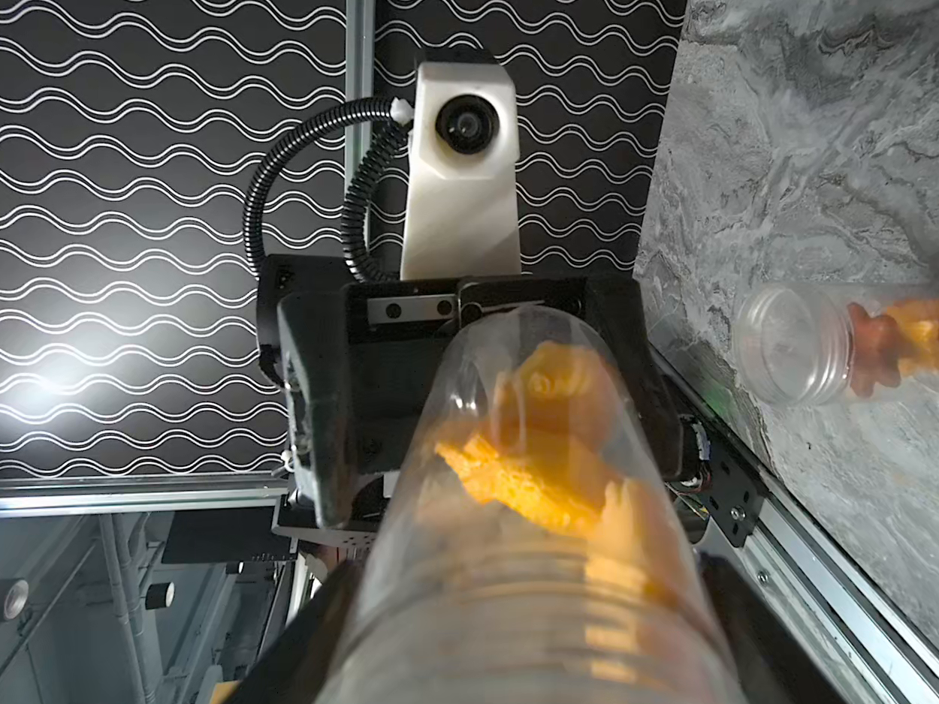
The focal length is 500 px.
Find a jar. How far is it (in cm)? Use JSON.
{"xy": [824, 342], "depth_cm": 25.2}
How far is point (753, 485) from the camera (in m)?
0.45
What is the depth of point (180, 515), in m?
0.80
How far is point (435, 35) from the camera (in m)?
0.63
